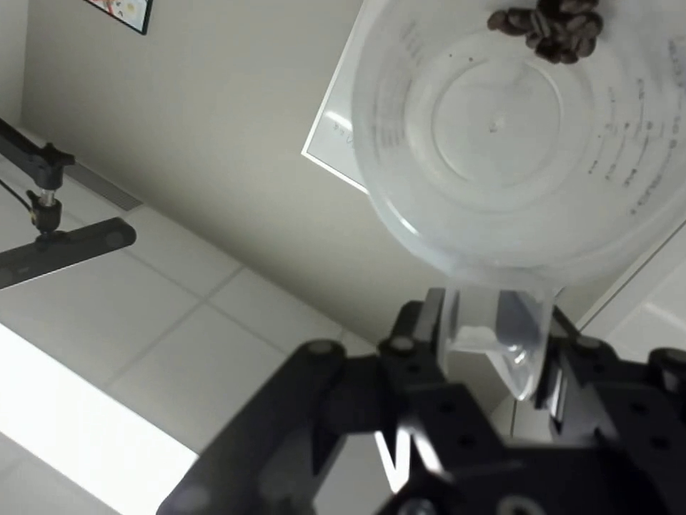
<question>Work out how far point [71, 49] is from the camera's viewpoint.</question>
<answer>2.36m</answer>
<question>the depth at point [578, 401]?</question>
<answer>0.10m</answer>
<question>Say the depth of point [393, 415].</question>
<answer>0.12m</answer>
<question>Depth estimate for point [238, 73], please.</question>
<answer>2.17m</answer>
